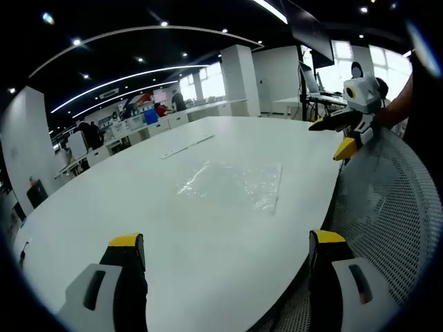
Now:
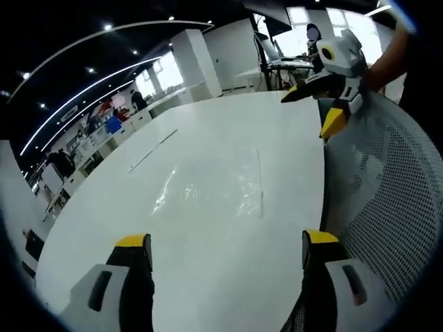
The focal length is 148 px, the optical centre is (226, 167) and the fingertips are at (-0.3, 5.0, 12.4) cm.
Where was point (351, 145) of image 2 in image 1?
[360, 170]
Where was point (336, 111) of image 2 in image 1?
[348, 140]
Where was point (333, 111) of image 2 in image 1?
[346, 139]
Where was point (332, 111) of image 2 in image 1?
[346, 140]
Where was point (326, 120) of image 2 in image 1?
[340, 146]
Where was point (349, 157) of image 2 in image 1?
[355, 179]
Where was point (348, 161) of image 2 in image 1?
[354, 183]
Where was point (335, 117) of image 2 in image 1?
[347, 144]
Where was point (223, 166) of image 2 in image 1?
[247, 174]
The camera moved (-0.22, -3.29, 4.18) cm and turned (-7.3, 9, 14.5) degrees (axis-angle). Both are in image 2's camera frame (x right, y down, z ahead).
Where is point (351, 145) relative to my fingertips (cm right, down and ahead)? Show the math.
Match in image 1: (360, 170)
Lens distortion: too large to triangulate
Depth by eye ≈ 19.0 cm
Right of the camera ≈ 22.2 cm
Down from the camera ≈ -3.9 cm
Offset = (right, down, depth) - fingertips = (22.2, -3.9, 19.0) - (-0.3, 5.0, 12.4) = (22.5, -8.9, 6.6) cm
Is that point where the fingertips would close? no
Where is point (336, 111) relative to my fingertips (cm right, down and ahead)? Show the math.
Match in image 1: (348, 140)
Lens distortion: too large to triangulate
Depth by eye ≈ 16.1 cm
Right of the camera ≈ 16.0 cm
Down from the camera ≈ -8.2 cm
Offset = (right, down, depth) - fingertips = (16.0, -8.2, 16.1) - (-0.3, 5.0, 12.4) = (16.3, -13.2, 3.7) cm
Is that point where the fingertips would close? no
